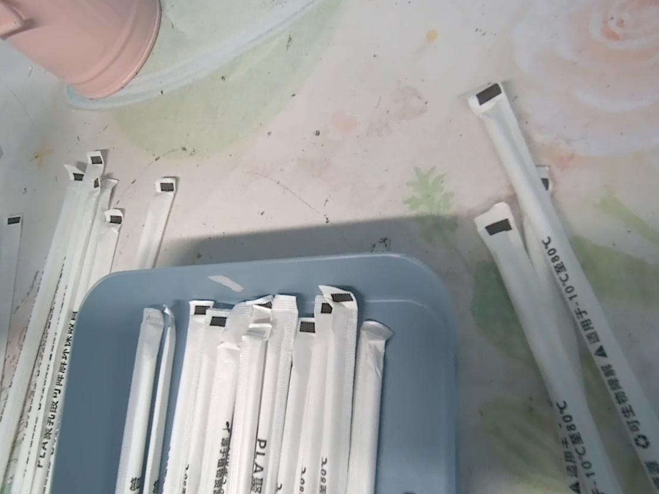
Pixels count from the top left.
### Judging by depth only, is point (651, 375) nearer to the viewer than point (0, 173)?
Yes.

### Give me the range from the camera to point (245, 315). I need it in centimetres. Tell me briefly.
From the viewpoint of this photo, point (245, 315) is 20.1cm away.

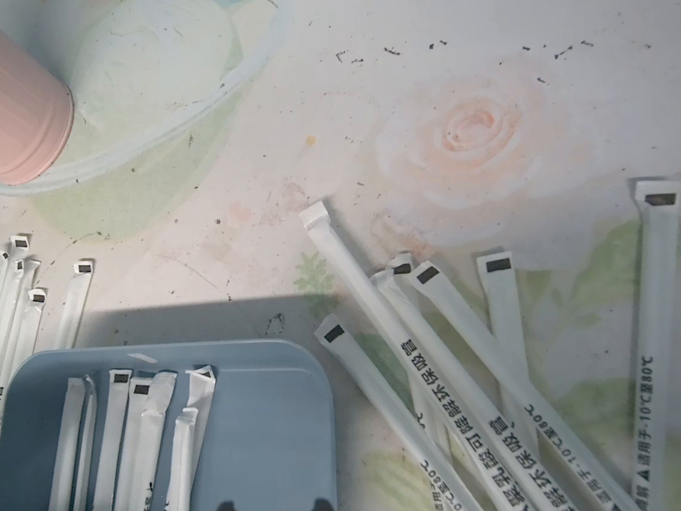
### Judging by depth only, is point (398, 454) nearer to the viewer than point (202, 93)?
Yes.

### Give me the range from the camera to point (331, 413). I need it in centimetres. Tell me briefly.
From the viewpoint of this photo, point (331, 413) is 20.5cm away.

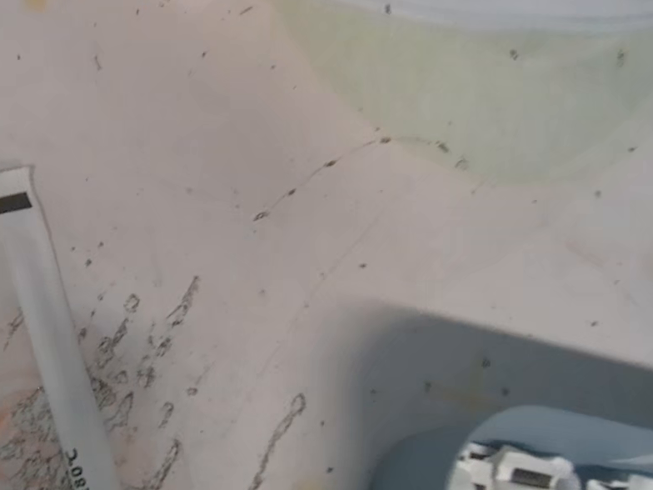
### Judging by depth only, is point (614, 102) nearer to the viewer than point (186, 105)?
No.

### Give me the range from the camera to point (373, 312). I need it in centimetres. Tell me briefly.
From the viewpoint of this photo, point (373, 312) is 19.0cm away.

